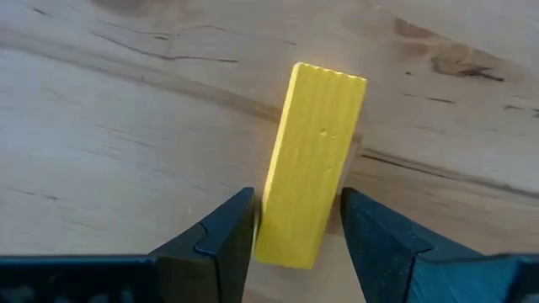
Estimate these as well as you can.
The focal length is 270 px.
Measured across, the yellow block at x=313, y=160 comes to 2.6 cm.
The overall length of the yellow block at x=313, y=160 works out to 7.3 cm.
